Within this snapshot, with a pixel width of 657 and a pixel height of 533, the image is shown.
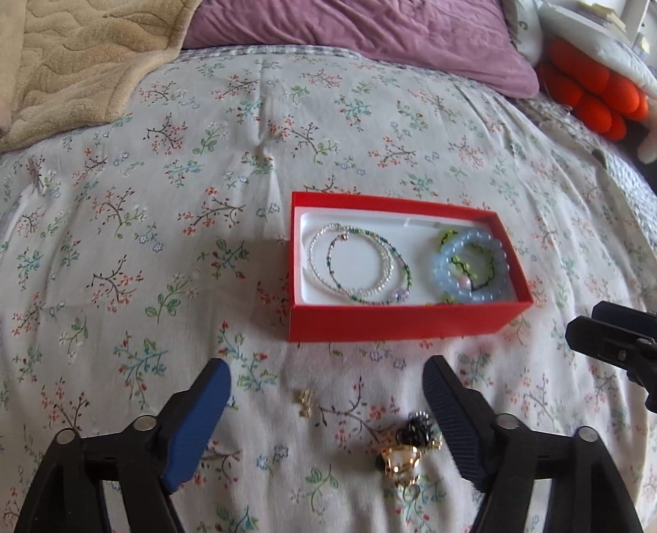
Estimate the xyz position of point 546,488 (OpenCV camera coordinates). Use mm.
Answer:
(183, 180, 154)

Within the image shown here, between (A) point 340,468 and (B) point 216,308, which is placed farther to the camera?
(B) point 216,308

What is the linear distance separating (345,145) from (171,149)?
20.6cm

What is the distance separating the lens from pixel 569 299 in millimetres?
262

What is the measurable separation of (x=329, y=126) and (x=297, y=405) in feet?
0.97

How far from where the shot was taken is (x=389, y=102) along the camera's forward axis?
0.35 meters

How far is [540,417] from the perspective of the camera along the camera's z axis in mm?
192

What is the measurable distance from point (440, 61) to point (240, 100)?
44.5cm

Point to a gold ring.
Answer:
(400, 461)

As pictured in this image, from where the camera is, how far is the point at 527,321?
0.24 metres

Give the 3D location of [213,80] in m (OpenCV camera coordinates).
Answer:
(-0.157, -0.265, 0.323)

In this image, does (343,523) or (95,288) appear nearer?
(343,523)

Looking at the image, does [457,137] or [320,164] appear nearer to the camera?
[320,164]

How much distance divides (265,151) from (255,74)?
142 mm

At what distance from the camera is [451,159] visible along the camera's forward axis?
13.54 inches

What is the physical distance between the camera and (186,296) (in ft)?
0.68

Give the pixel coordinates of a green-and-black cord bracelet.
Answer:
(446, 237)

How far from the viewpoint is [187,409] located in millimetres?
76

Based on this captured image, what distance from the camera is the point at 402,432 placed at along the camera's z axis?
0.18m
